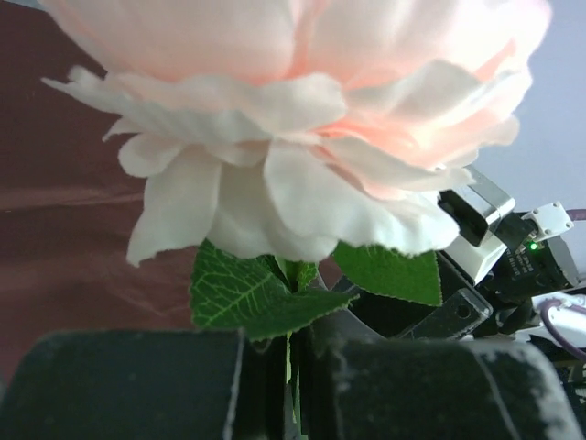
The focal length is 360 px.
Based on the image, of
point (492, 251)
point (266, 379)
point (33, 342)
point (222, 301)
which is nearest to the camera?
point (266, 379)

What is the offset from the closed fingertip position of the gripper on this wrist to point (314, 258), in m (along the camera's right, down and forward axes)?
(0.005, -0.011, -0.076)

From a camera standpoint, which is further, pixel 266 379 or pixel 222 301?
pixel 222 301

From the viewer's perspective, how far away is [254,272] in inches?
3.85

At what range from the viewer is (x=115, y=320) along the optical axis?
0.404 meters

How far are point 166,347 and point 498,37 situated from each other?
2.85 inches

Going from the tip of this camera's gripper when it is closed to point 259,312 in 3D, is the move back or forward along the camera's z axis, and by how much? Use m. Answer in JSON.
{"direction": "back", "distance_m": 0.058}

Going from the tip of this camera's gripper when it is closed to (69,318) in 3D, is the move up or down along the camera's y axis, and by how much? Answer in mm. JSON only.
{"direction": "down", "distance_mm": 82}

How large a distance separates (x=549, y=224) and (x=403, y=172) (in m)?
0.250

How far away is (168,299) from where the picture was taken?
459mm

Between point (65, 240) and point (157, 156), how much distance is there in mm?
398

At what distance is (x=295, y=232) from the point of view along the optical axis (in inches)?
2.67

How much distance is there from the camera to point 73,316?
0.374m

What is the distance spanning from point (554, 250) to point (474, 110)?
0.251m

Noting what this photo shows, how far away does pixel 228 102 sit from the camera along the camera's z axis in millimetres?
64

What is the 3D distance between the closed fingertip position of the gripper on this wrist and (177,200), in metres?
0.083

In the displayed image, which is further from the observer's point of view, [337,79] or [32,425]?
[337,79]

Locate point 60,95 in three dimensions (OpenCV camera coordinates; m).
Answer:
(-0.302, -0.160, 0.451)

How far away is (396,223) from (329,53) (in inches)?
1.32

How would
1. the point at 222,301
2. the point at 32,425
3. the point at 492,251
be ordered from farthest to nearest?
the point at 492,251
the point at 222,301
the point at 32,425

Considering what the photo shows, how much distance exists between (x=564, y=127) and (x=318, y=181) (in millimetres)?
702

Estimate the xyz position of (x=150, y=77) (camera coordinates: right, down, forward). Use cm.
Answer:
(-2.8, -2.7, 6.6)

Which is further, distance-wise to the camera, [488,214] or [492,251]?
[492,251]

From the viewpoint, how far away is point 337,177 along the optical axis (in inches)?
2.71

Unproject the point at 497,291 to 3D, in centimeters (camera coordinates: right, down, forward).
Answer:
(16.3, 5.7, 29.1)

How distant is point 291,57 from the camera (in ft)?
0.204

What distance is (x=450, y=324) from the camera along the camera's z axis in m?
0.227
